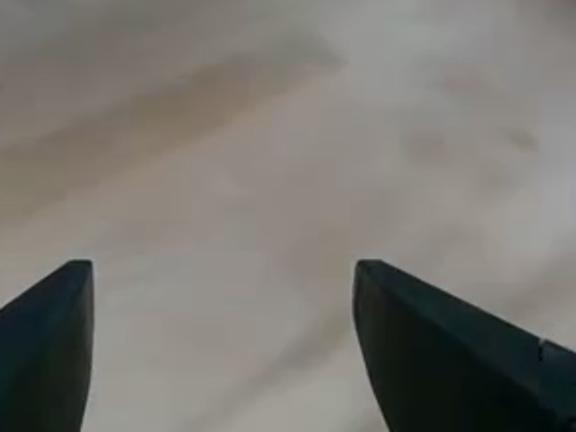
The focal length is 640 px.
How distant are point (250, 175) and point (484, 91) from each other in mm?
215

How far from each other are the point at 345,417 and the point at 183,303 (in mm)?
99

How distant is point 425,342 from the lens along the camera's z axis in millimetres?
88

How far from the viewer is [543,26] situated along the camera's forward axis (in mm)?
580

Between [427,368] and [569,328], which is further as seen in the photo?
[569,328]

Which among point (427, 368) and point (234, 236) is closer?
point (427, 368)

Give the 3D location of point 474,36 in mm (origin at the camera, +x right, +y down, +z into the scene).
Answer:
(149, -148, 546)

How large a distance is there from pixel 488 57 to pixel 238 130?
0.234 metres

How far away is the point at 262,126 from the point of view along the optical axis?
0.425 metres

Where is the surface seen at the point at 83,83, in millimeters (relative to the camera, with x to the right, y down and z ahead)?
(-133, -86, 396)

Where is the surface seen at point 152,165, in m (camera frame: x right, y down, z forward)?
(-0.083, -0.030, 0.380)

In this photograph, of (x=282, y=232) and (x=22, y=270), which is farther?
(x=282, y=232)

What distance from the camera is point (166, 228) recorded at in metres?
0.361

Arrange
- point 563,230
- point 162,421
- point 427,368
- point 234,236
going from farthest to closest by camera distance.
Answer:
point 563,230 > point 234,236 > point 162,421 > point 427,368

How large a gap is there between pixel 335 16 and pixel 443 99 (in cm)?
10.5

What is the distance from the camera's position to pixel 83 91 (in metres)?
0.392

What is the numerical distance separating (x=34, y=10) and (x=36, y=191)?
0.152 meters

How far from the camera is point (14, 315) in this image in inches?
3.06

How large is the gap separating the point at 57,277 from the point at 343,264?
0.302 m

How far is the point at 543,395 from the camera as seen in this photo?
68 mm

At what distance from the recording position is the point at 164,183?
1.234 feet

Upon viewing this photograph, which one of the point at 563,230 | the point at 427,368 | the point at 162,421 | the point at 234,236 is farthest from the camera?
the point at 563,230

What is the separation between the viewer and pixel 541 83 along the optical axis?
53.6cm
